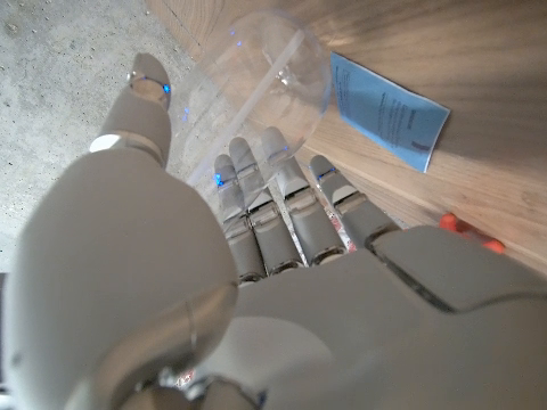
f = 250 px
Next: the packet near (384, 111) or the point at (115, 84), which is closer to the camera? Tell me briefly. the packet near (384, 111)
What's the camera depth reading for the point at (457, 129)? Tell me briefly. About 0.143m from the camera.
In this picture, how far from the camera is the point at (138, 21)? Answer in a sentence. The depth is 0.591m.
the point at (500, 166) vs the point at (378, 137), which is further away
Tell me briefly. Looks like the point at (378, 137).
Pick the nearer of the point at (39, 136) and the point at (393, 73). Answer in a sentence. That would be the point at (393, 73).
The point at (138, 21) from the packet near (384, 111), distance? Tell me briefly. About 0.683m, straight-line.
